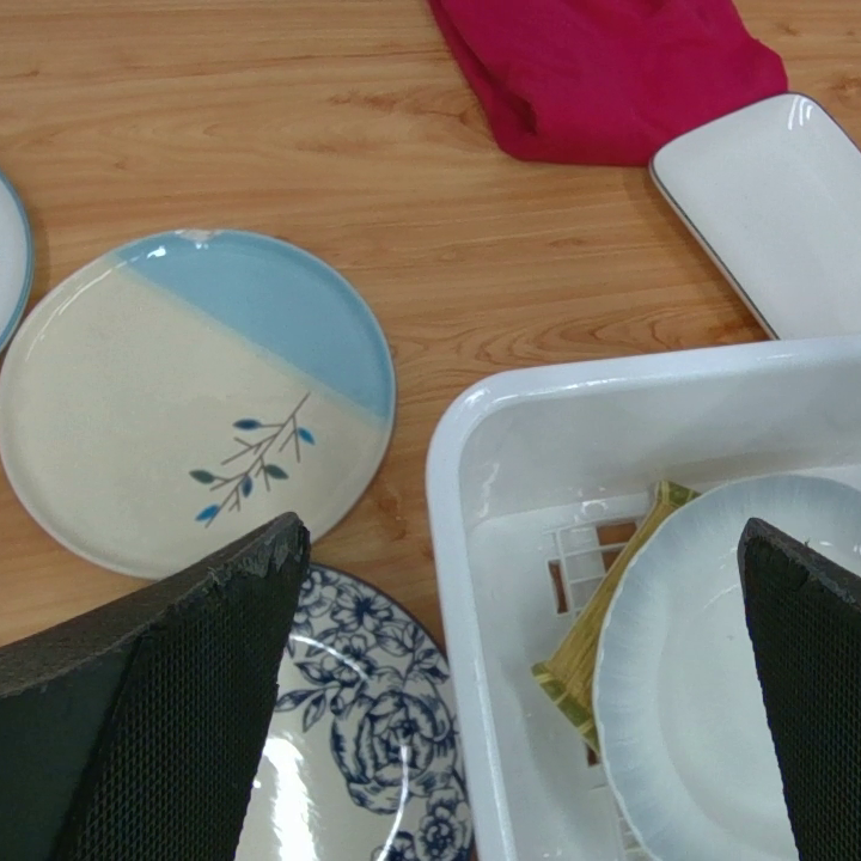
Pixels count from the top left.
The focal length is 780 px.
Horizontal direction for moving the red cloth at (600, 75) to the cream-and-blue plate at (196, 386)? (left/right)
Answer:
left
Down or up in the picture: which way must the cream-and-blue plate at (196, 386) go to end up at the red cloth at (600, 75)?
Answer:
up
